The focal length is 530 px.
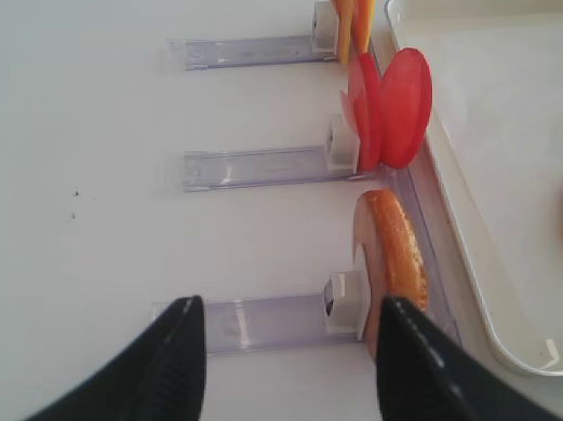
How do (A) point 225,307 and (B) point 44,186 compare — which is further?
(B) point 44,186

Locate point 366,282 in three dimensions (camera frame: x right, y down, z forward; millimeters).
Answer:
(45, 38, 282)

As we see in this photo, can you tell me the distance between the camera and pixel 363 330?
31.6cm

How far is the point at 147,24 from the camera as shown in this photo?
537 millimetres

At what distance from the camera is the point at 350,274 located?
0.301 m

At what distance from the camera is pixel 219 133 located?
0.449m

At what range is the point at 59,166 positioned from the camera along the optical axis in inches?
17.20

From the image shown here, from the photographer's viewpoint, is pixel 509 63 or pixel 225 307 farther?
pixel 509 63

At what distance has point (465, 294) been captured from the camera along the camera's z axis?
1.129 ft

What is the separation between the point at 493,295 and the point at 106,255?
26.8 centimetres

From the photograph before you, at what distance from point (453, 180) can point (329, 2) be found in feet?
0.639

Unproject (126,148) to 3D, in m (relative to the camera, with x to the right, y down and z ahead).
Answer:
(-0.129, -0.052, 0.444)

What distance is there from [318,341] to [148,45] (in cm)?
34.1

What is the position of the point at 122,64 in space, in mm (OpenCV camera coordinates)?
(-152, -140, 505)

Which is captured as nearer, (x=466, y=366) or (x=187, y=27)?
(x=466, y=366)

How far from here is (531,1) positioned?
0.503 meters

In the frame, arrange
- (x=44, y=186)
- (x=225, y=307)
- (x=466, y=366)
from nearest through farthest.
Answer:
(x=466, y=366) → (x=225, y=307) → (x=44, y=186)

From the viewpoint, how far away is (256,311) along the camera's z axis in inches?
13.93

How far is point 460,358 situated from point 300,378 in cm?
24.8

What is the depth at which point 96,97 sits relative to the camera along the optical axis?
481 millimetres

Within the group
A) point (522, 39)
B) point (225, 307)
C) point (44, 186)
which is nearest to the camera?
point (225, 307)

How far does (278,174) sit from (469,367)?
33.8cm

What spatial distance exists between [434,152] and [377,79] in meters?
0.086
